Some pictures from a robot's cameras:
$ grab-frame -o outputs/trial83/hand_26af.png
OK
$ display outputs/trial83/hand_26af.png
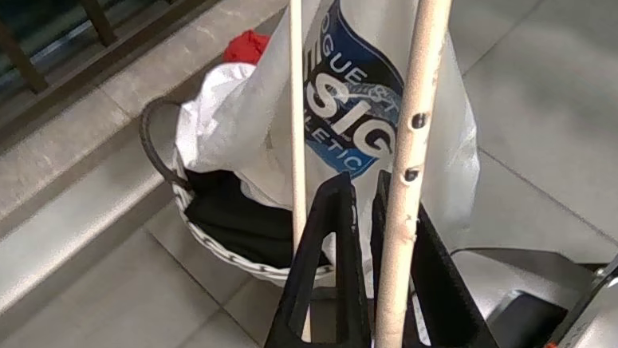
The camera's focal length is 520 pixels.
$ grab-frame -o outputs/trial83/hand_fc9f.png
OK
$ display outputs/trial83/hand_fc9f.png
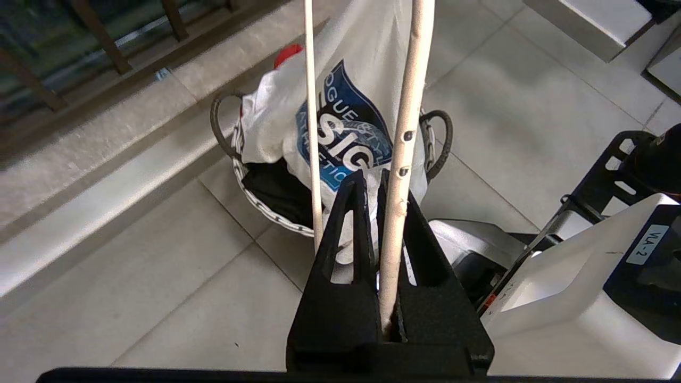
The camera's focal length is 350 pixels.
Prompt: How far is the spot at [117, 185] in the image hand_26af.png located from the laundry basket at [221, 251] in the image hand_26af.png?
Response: 366 millimeters

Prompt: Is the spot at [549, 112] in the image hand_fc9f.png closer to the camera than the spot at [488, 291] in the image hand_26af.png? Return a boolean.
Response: False

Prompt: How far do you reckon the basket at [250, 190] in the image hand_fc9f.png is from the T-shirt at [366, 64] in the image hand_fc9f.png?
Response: 316 millimeters

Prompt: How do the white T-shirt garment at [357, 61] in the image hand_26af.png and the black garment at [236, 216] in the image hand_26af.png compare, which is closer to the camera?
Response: The white T-shirt garment

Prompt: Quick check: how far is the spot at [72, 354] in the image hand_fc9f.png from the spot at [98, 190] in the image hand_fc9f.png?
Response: 376 millimeters

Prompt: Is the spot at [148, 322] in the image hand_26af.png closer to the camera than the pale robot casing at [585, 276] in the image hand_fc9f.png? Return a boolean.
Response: False

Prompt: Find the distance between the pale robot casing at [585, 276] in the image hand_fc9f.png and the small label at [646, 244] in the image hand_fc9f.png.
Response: 48 millimeters

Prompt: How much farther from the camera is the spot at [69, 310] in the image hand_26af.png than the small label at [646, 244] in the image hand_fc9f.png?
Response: 708 millimeters

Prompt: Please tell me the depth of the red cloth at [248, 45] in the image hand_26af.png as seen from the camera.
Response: 751 millimeters

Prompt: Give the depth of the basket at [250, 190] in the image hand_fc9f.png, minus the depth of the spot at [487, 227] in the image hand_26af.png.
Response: -405 millimeters

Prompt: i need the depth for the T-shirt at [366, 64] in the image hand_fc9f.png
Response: 384 millimeters

